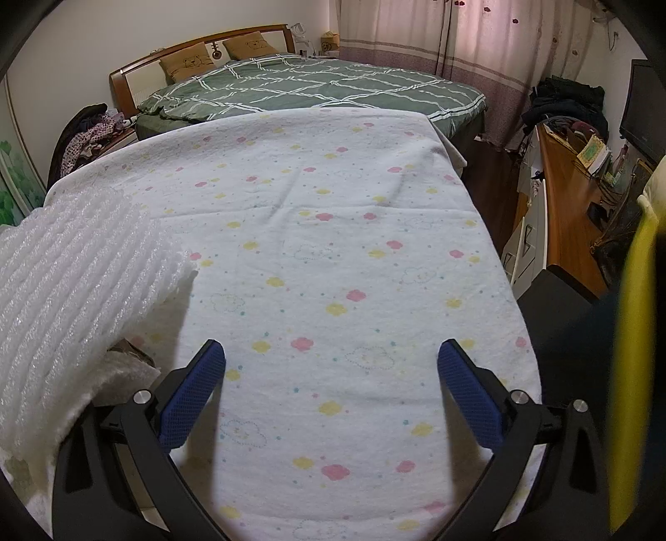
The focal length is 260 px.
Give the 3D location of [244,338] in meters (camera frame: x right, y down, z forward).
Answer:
(-0.042, 0.033, 0.118)

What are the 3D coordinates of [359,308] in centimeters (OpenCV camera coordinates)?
(1.5, 1.8, 12.8)

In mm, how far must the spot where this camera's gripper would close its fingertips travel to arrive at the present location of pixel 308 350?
18

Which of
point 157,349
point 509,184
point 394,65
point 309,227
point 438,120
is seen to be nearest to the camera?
point 157,349

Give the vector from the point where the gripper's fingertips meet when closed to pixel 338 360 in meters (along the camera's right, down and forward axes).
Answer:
(0.003, 0.004, -0.017)

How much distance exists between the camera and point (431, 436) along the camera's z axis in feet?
0.292

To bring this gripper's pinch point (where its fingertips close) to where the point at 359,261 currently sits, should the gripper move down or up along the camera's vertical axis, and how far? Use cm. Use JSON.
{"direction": "up", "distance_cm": 4.2}

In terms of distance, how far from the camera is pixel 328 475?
0.081 meters

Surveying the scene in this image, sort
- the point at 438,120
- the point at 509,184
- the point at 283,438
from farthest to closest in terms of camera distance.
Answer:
1. the point at 509,184
2. the point at 438,120
3. the point at 283,438

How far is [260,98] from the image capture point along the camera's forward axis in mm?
940

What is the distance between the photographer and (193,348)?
114 millimetres

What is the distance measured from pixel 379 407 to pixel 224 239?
5.30 inches

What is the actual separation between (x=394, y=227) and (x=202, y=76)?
208.7 centimetres

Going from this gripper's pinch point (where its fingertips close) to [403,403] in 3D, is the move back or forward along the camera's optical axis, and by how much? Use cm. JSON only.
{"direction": "back", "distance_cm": 3.0}

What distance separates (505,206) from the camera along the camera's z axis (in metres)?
1.388

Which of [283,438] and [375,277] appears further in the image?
[375,277]

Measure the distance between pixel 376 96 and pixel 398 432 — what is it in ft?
3.859

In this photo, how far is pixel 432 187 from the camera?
0.594 ft

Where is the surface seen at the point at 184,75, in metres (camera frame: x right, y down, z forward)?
(-1.135, -1.527, 1.305)

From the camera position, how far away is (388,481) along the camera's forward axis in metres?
0.078

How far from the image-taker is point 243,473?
0.079 metres

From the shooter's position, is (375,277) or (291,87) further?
(291,87)

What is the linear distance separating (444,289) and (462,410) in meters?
0.070

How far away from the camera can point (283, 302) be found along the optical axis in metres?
0.130

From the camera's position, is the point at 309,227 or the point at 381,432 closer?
the point at 381,432

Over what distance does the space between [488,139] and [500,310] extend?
2666mm

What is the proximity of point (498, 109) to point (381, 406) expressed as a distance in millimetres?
2704
